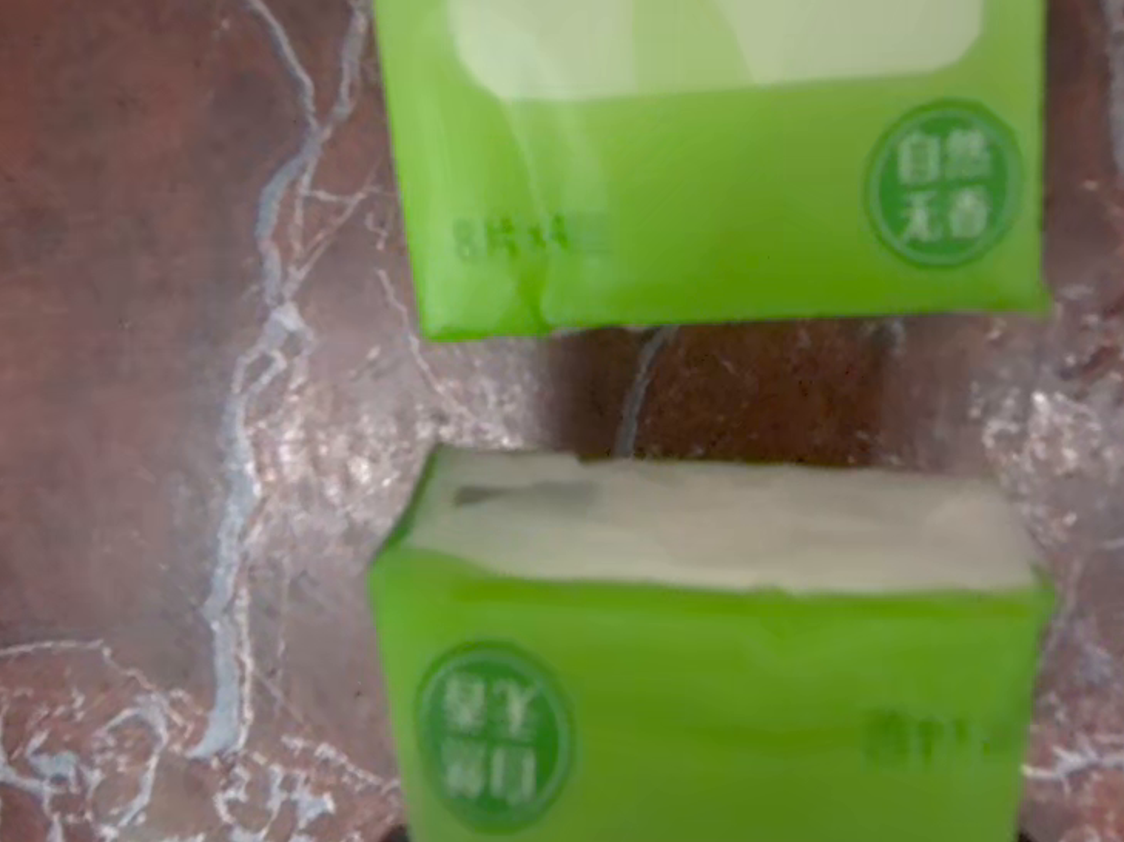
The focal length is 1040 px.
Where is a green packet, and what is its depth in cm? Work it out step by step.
Pixel: (705, 720)
Opposite edges: (407, 821), (1016, 821)
Span in pixels = 1016 − 407 = 609 px
Physical span ≈ 4.4 cm
Depth = focal length × physical span ÷ span in pixels = 1040 × 4.4 ÷ 609 = 7.5 cm
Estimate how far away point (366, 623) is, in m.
0.127
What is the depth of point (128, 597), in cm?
12.8
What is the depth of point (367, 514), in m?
0.123
